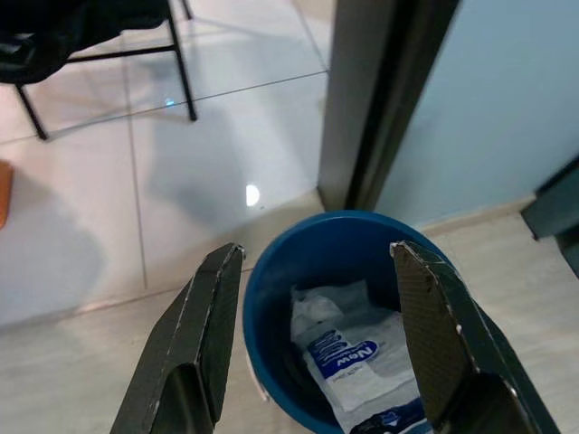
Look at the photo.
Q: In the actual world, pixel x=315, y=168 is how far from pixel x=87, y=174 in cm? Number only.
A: 57.4
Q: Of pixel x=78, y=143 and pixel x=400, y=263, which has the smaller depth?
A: pixel x=400, y=263
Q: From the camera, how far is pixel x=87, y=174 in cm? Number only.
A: 91.9
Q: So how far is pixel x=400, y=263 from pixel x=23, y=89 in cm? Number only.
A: 109.1
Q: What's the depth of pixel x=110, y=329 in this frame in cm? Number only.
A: 77.4
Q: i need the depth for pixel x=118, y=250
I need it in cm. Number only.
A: 84.4
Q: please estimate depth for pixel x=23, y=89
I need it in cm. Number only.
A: 88.8
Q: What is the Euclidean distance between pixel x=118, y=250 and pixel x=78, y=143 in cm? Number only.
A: 33.6
